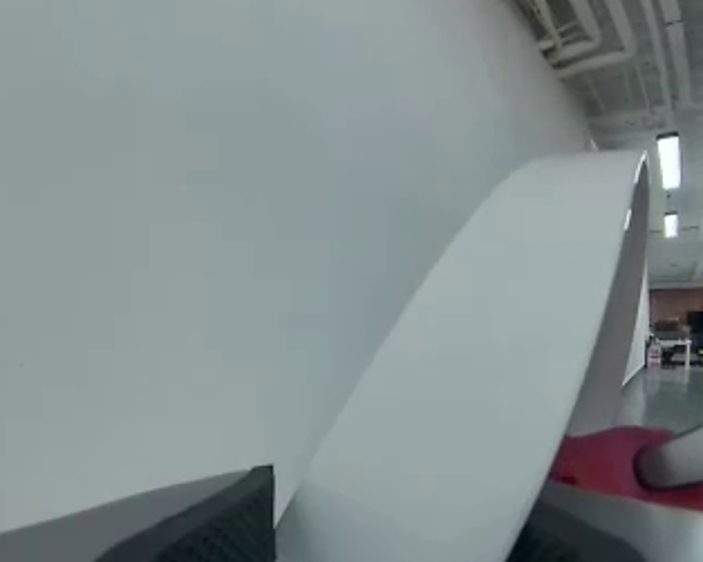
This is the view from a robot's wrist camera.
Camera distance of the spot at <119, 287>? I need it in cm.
36.9 centimetres
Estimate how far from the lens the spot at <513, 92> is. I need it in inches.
47.7 inches
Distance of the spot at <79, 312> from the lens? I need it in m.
0.336 metres
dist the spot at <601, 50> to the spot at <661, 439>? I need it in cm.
241.1 centimetres
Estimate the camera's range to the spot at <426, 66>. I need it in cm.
82.0 centimetres
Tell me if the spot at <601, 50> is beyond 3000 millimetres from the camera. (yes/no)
No
